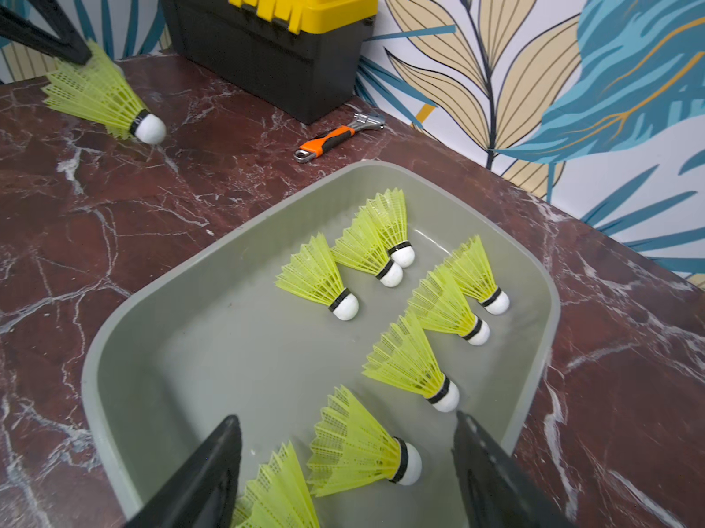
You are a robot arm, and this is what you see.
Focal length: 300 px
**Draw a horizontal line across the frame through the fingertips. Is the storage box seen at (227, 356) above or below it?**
Above

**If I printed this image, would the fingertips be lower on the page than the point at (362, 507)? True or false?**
False

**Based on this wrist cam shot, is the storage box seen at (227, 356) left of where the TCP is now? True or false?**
True

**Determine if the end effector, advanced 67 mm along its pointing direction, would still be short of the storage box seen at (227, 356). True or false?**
True

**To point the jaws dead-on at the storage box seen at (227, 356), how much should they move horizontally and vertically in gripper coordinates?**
Left 106 mm; down 98 mm

